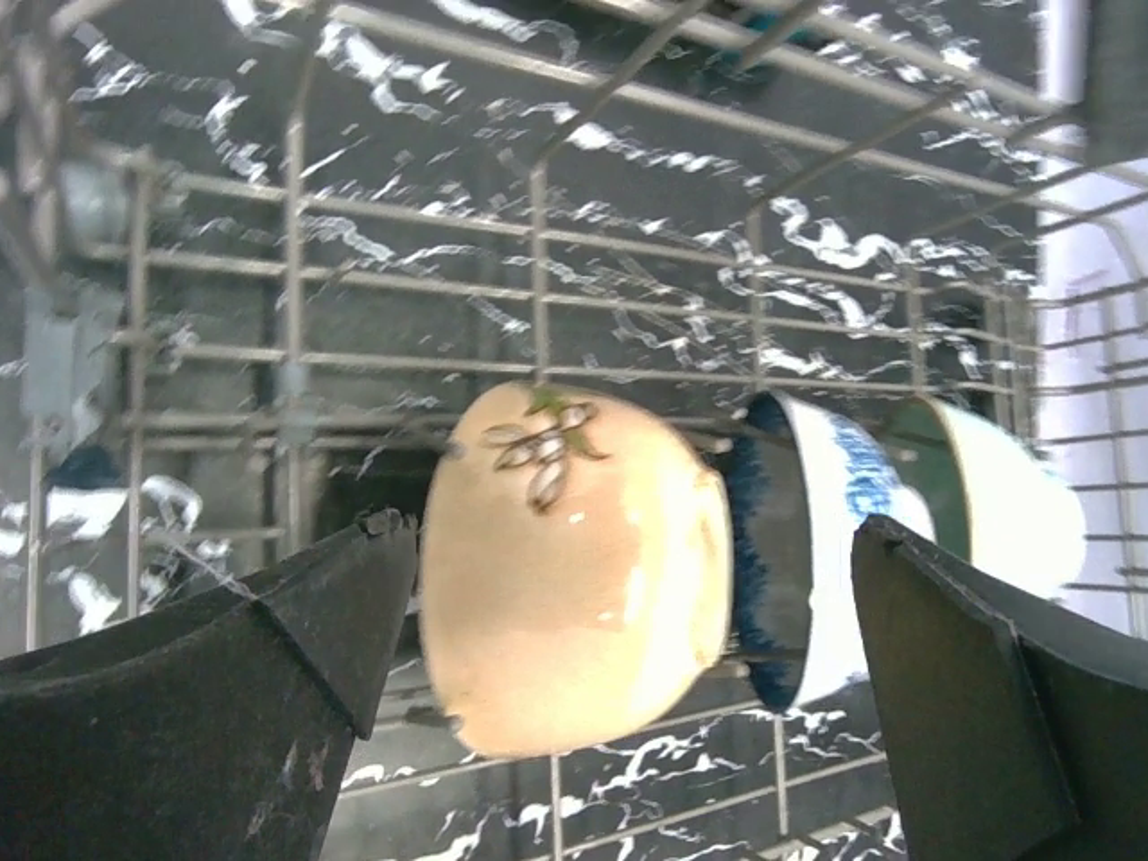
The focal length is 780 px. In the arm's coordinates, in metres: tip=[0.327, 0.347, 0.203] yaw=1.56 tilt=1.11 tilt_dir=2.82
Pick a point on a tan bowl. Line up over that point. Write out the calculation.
Tan bowl: pixel (574, 578)
Going straight down, the gripper lands at: (519, 537)
Gap right in the image: about 0.014 m
Gap up in the image: about -0.011 m
Image right, in the arm's axes = (cos(yaw), sin(yaw)) = (cos(1.56), sin(1.56)) = (0.011, 1.000)
Image up, in the arm's axes = (-sin(yaw), cos(yaw)) = (-1.000, 0.011)
Move = gap right * image right + gap up * image up = 0.014 * (0.011, 1.000) + (-0.011) * (-1.000, 0.011) = (0.011, 0.014) m
New position = tip + move = (0.327, 0.347) + (0.011, 0.014) = (0.338, 0.361) m
Length of the move = sqrt(0.011^2 + 0.014^2) = 0.018 m
Lined up to begin with (within 0.02 m)? 0.018 < 0.02, so yes
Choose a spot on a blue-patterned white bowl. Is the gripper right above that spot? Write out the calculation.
Blue-patterned white bowl: pixel (808, 488)
Going straight down, the gripper lands at: (519, 537)
Gap right in the image: about 0.096 m
Gap up in the image: about 0.016 m
Image right, in the arm's axes = (cos(yaw), sin(yaw)) = (cos(1.56), sin(1.56)) = (0.011, 1.000)
Image up, in the arm's axes = (-sin(yaw), cos(yaw)) = (-1.000, 0.011)
Move = gap right * image right + gap up * image up = 0.096 * (0.011, 1.000) + 0.016 * (-1.000, 0.011) = (-0.015, 0.096) m
New position = tip + move = (0.327, 0.347) + (-0.015, 0.096) = (0.312, 0.443) m
Length of the move = sqrt((-0.015)^2 + 0.096^2) = 0.097 m
Lined up (within 0.02 m)? 0.097 >= 0.02, so no
